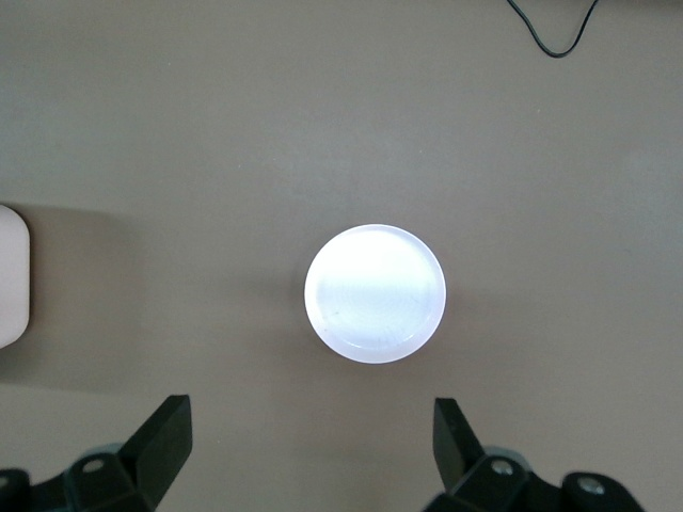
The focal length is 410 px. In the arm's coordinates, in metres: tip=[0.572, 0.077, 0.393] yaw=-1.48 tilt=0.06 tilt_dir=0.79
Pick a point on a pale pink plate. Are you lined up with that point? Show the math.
Pale pink plate: at (375, 293)
Spot straight below the gripper: (345, 282)
Gap right in the picture ≈ 0.040 m
Gap up in the picture ≈ -0.015 m
Picture right, in the arm's axes = (cos(yaw), sin(yaw)) = (cos(-1.48), sin(-1.48)) = (0.091, -0.996)
Picture up, in the arm's axes = (-sin(yaw), cos(yaw)) = (0.996, 0.091)
Move = gap right · picture right + gap up · picture up = 0.040 · (0.091, -0.996) + (-0.015) · (0.996, 0.091) = (-0.011, -0.041) m
Target = tip + move = (0.572, 0.077) + (-0.011, -0.041) = (0.561, 0.036) m
Length of the move = √((-0.011)² + (-0.041)²) = 0.042 m
Lined up (within 0.02 m)? 0.042 ≥ 0.02, so no
